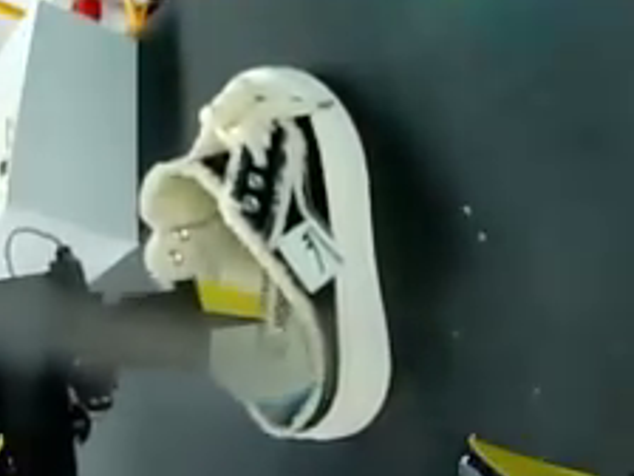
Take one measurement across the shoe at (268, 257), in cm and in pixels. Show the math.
Real size: about 13.1 cm
Edge pixels: (150, 272), (371, 244)
Apparent size = sqrt((371 - 150)^2 + (272 - 244)^2) = 223 px
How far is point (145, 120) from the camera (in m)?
0.637
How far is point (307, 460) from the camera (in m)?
0.354
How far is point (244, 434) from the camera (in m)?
0.403
